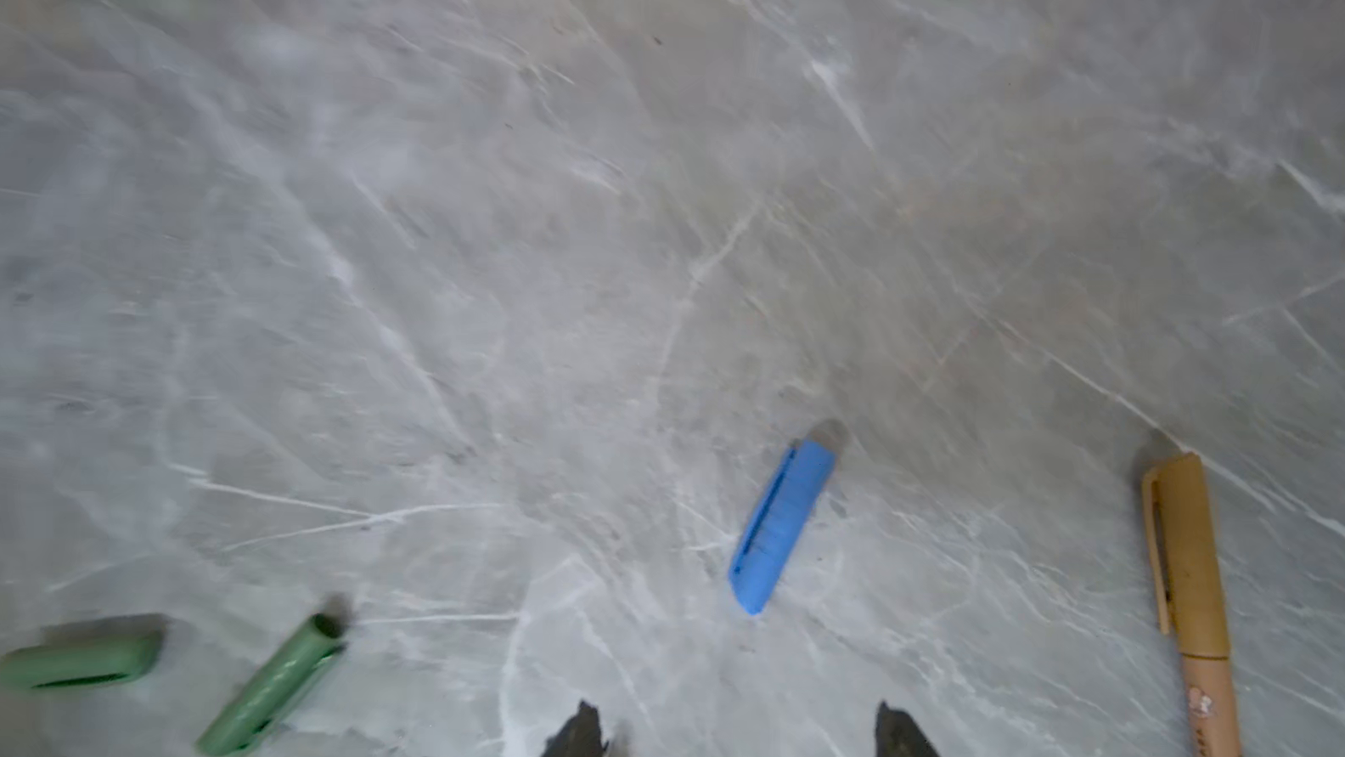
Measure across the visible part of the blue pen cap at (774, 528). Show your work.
Physical size ≈ 5.7 cm
Opposite edges: (739, 600), (817, 442)
Size in the image = √((817 - 739)² + (600 - 442)²) = 176 px
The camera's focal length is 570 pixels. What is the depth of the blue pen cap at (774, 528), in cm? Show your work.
Distance = focal length × physical size / size in the image = 570 × 5.7 / 176 = 18.5 cm
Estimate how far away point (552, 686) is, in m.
0.204
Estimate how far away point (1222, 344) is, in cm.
19.8
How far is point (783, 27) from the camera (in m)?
0.242
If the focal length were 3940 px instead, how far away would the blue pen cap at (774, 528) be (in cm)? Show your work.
Distance = focal length × physical size / size in the image = 3940 × 5.7 / 176 = 127.6 cm
